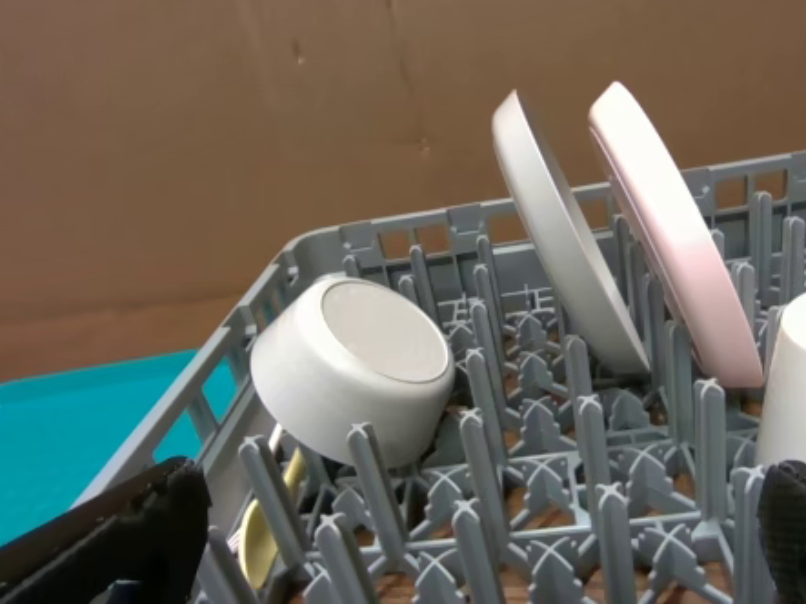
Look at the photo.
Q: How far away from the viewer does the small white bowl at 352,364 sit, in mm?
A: 295 mm
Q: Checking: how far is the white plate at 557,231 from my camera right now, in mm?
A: 275 mm
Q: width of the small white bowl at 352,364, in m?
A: 0.104 m
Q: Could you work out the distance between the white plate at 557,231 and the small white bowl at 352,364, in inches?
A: 4.8 in
